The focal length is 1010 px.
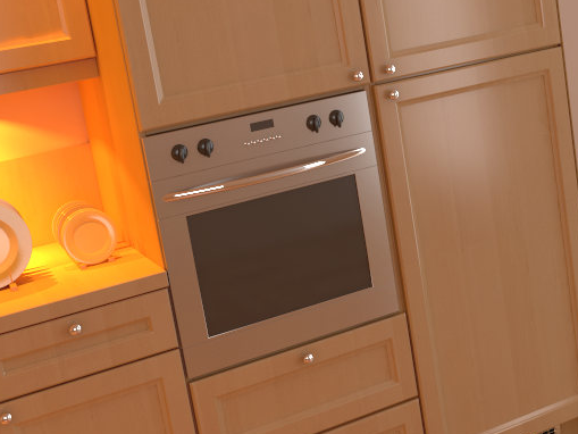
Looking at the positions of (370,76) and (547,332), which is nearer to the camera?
(370,76)

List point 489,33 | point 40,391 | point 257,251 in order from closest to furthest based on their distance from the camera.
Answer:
point 40,391
point 257,251
point 489,33

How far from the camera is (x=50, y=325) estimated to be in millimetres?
2279

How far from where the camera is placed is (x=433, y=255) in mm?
2653

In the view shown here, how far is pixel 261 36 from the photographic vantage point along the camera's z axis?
2.38 metres

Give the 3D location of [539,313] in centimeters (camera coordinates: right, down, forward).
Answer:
(71, 27, 282)

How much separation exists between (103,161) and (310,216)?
61 cm

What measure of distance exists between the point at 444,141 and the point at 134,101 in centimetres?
83

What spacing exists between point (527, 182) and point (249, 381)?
93cm

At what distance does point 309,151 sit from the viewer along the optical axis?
246 centimetres

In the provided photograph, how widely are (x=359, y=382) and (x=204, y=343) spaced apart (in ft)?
1.45

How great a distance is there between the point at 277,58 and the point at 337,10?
7.7 inches

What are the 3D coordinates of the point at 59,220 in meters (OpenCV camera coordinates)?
(-0.58, 0.01, 2.61)

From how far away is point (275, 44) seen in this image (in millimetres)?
2393

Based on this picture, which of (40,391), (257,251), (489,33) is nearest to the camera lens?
(40,391)

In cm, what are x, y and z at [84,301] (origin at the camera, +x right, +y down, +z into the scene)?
(-45, 19, 230)

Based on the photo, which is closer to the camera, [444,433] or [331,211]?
[331,211]

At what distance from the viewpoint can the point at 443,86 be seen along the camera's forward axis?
2.58 m

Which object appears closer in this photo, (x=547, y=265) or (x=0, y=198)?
(x=0, y=198)

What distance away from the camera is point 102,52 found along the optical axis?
8.01ft

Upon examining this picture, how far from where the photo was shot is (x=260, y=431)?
253cm

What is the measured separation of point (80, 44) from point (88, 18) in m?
0.07

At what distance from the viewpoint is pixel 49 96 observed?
9.16ft
